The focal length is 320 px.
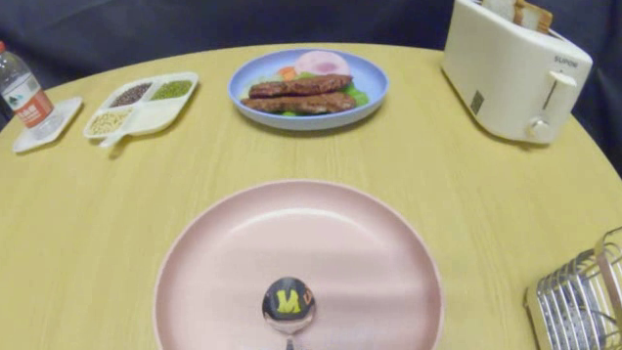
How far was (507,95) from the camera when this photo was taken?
0.300 metres

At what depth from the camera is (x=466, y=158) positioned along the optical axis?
328 mm

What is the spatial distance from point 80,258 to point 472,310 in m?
0.351

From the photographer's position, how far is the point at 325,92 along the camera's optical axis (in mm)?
363

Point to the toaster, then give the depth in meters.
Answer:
(515, 69), 0.269 meters

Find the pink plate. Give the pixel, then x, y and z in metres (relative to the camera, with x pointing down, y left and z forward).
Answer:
(216, 256), at (0.071, 0.074, 0.231)

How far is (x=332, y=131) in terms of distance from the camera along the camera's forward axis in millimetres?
360

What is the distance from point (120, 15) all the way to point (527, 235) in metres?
0.852

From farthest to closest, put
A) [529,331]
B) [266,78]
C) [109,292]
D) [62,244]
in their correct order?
[266,78]
[62,244]
[109,292]
[529,331]

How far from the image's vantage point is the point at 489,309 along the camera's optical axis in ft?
0.648

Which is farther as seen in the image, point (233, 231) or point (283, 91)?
point (283, 91)

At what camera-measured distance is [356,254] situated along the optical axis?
0.234 metres

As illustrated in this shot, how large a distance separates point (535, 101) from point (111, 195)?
19.13 inches

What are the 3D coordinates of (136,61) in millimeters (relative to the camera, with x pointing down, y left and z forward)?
(-332, 405, 621)

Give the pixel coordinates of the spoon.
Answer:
(288, 302)

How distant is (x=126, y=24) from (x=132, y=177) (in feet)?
1.714

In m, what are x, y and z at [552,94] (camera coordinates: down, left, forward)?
(-0.120, -0.269, 0.265)

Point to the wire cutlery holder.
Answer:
(599,300)

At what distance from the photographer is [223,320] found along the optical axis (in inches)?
7.56

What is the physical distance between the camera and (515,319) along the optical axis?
0.189m

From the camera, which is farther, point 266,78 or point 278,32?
point 278,32
